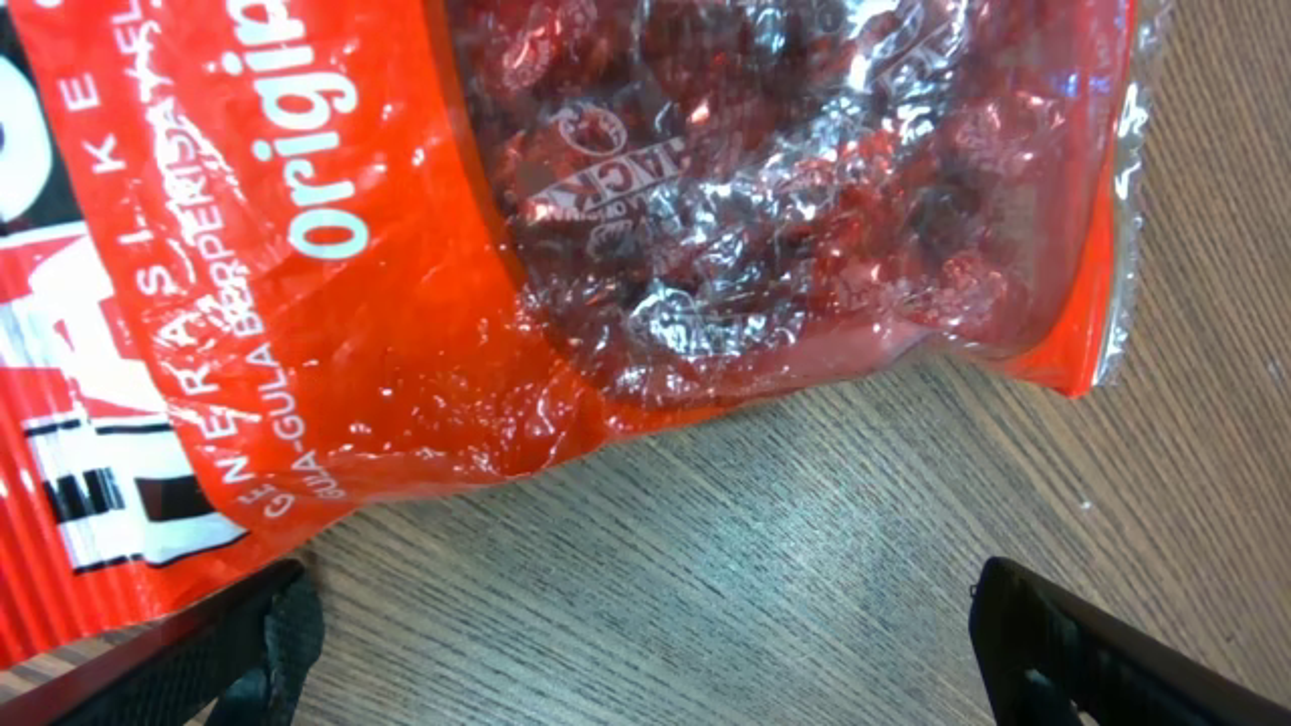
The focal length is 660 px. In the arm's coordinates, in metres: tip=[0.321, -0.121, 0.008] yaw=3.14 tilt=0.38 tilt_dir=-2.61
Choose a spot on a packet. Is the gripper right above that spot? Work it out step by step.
Packet: at (487, 232)
Spot straight below the gripper: (603, 528)
Error right in the picture ≈ -0.020 m
Error up in the picture ≈ 0.053 m
Picture right, in the arm's axes = (cos(yaw), sin(yaw)) = (cos(3.14), sin(3.14)) = (-1.000, 0.002)
Picture up, in the arm's axes = (-sin(yaw), cos(yaw)) = (-0.002, -1.000)
Move = error right × picture right + error up × picture up = -0.020 × (-1.000, 0.002) + 0.053 × (-0.002, -1.000) = (0.020, -0.053) m
Goal = tip + move = (0.321, -0.121) + (0.020, -0.053) = (0.341, -0.174) m
Length of the move = √(0.020² + (-0.053)²) = 0.057 m
Lined up (within 0.02 m)? 0.057 ≥ 0.02, so no
